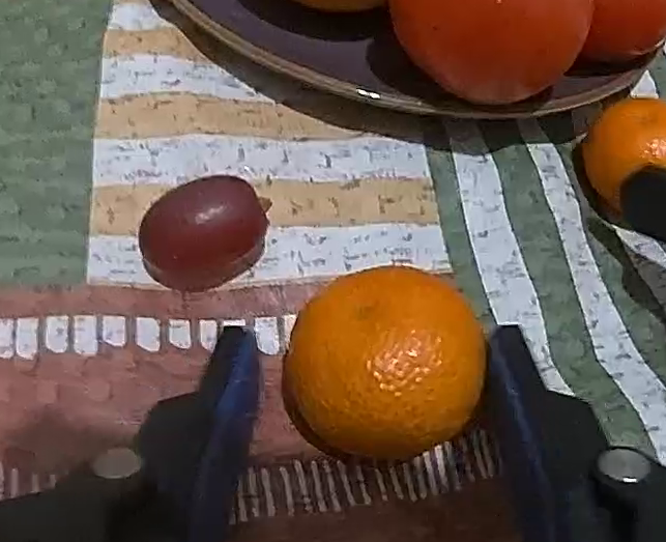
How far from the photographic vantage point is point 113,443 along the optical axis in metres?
0.12

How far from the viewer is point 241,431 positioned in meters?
0.11

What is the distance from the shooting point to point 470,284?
0.485ft

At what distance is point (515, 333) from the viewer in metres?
0.12

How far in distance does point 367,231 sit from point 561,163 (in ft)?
0.20

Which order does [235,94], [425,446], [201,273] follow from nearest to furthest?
[425,446]
[201,273]
[235,94]

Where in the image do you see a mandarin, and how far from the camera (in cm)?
[384, 364], 10.8 cm

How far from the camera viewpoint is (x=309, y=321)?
11.7cm

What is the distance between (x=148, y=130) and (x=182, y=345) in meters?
0.05

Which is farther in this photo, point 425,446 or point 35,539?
point 425,446

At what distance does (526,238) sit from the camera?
155 mm

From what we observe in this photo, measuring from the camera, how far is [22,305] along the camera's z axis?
0.13 meters

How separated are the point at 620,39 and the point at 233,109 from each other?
0.11 meters

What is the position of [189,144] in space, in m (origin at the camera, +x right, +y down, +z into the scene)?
(-0.035, -0.030, 0.148)

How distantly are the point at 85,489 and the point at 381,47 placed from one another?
13.6cm

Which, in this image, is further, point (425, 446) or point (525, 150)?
point (525, 150)

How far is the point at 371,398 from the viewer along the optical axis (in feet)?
0.35

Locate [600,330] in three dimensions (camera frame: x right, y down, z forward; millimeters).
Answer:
(64, 16, 144)
